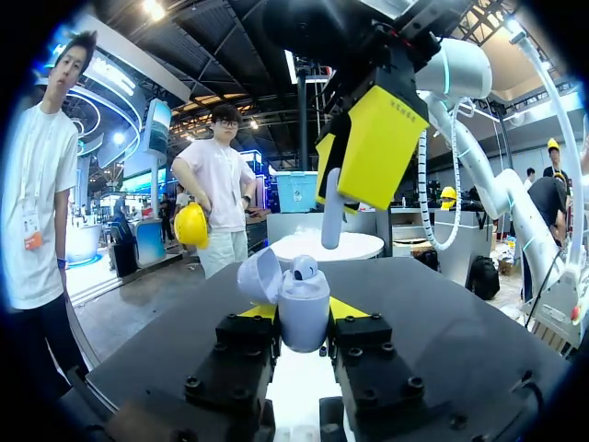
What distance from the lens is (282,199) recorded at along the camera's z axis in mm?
1444

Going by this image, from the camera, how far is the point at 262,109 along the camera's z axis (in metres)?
4.885

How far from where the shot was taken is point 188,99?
9.332 feet

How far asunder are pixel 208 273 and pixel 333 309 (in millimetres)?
1021

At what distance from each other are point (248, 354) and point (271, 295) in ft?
0.118

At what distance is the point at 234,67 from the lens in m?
3.089

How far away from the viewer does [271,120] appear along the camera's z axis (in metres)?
5.236

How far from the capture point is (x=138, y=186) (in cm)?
365.9

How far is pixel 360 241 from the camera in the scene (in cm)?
103.7

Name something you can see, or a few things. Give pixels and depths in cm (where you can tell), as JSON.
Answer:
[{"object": "seated earbud", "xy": [306, 267], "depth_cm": 9.6}, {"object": "pale earbud", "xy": [331, 216]}, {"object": "earbud case", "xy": [304, 312], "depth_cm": 8.5}]

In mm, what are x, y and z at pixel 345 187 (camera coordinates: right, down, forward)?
(14, -13, 63)

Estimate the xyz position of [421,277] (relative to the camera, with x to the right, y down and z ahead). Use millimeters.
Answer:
(316, 139, 435)

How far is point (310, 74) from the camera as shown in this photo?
2498 millimetres

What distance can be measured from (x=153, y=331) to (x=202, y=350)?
0.117 meters

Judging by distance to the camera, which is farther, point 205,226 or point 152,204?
point 152,204

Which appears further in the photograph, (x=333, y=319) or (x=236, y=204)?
(x=236, y=204)

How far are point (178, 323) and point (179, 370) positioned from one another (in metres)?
0.131

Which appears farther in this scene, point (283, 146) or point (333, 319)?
point (283, 146)
